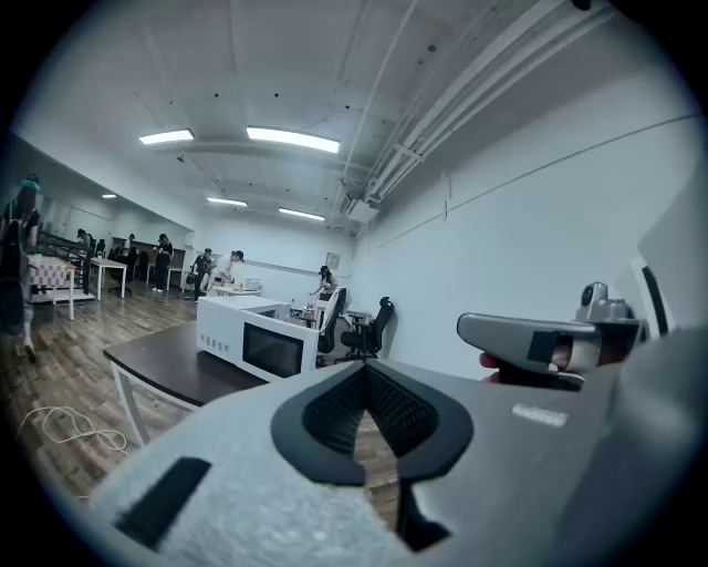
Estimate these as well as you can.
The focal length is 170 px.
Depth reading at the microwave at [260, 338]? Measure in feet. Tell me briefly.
The camera is separated from the microwave at [260, 338] by 1.8 ft.
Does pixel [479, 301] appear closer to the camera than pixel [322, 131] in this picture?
Yep
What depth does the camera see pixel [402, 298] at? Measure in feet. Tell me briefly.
Pixel [402, 298] has a depth from the camera of 7.8 ft.
